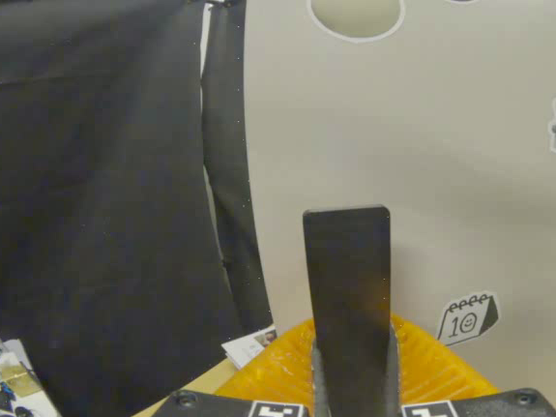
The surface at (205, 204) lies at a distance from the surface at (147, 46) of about 28.8 inches.
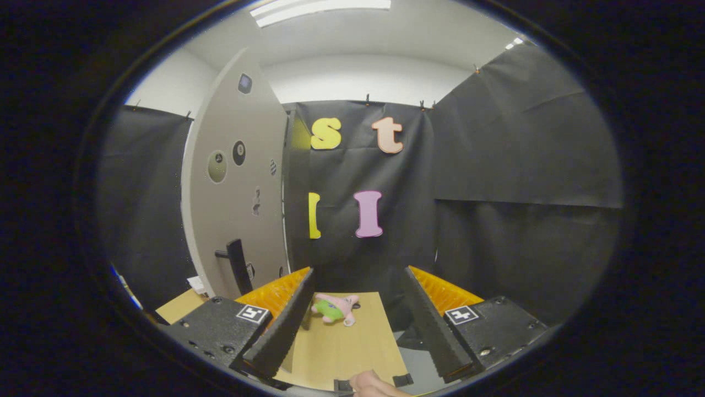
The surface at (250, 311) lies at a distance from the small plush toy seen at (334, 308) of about 28.4 inches.
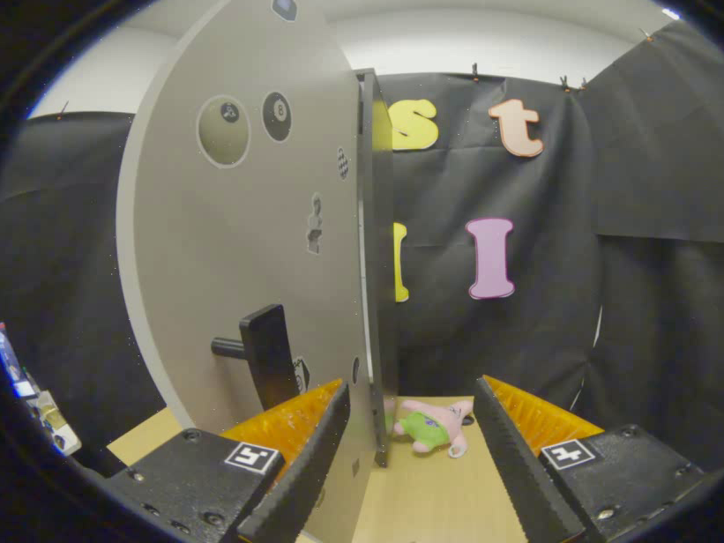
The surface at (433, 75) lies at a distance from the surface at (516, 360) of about 52.7 inches.
